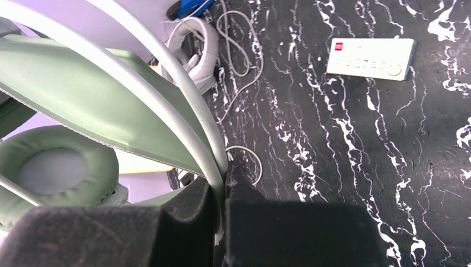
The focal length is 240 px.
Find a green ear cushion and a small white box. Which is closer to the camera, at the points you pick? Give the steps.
Green ear cushion: at (43, 138), depth ≈ 18.2 cm
Small white box: at (364, 58), depth ≈ 36.3 cm
Comparison: 18.2 < 36.3
Closer: green ear cushion
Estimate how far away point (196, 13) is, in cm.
63.0
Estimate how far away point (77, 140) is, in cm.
19.3
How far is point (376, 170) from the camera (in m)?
0.41
